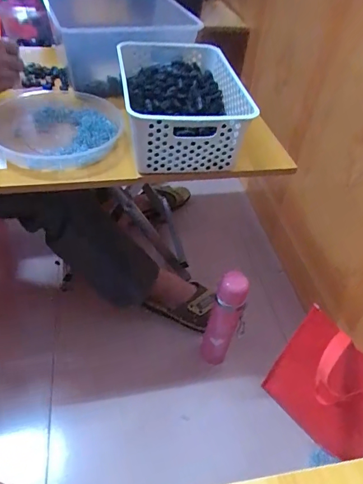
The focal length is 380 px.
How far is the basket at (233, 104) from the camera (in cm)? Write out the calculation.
Edge pixels: (125, 107), (258, 108)
True size ~ 24.0 cm
Size in the image = sqrt((258 - 125)**2 + (108 - 107)**2) = 133 px
Distance from the camera = focal length * true size / size in the image = 380 * 24.0 / 133 = 68.6 cm
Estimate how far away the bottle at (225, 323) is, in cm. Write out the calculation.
Edge pixels: (241, 272), (213, 364)
True size ~ 21.8 cm
Size in the image = sqrt((241 - 213)**2 + (364 - 272)**2) = 96 px
Distance from the camera = focal length * true size / size in the image = 380 * 21.8 / 96 = 86.3 cm
